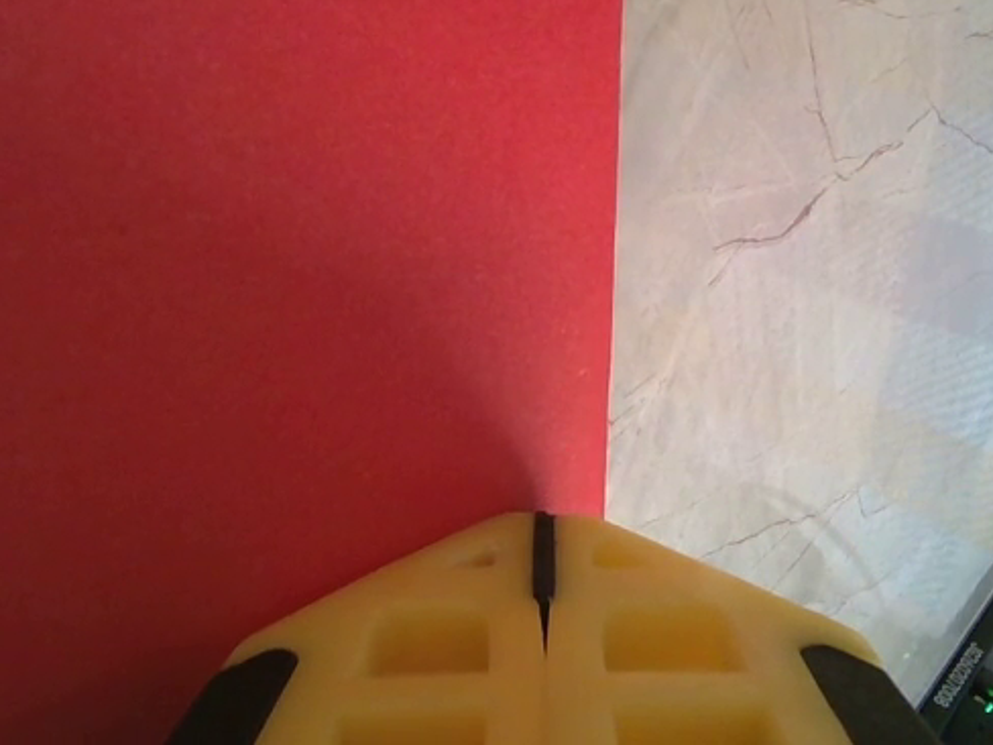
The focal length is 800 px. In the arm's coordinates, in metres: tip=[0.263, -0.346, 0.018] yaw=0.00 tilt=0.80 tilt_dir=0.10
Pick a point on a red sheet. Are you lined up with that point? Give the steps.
Red sheet: at (257, 159)
Where the gripper would land if it went straight down: (532, 553)
Error right in the image ≈ -0.027 m
Error up in the image ≈ 0.053 m
Image right, in the arm's axes = (cos(yaw), sin(yaw)) = (cos(0.00), sin(0.00)) = (1.000, 0.000)
Image up, in the arm's axes = (-sin(yaw), cos(yaw)) = (0.000, 1.000)
Move = error right * image right + error up * image up = -0.027 * (1.000, 0.000) + 0.053 * (0.000, 1.000) = (-0.027, 0.053) m
Goal = tip + move = (0.263, -0.346) + (-0.027, 0.053) = (0.236, -0.293) m
Length of the move = sqrt((-0.027)^2 + 0.053^2) = 0.059 m
Lined up (within 0.02 m)? 0.059 >= 0.02, so no
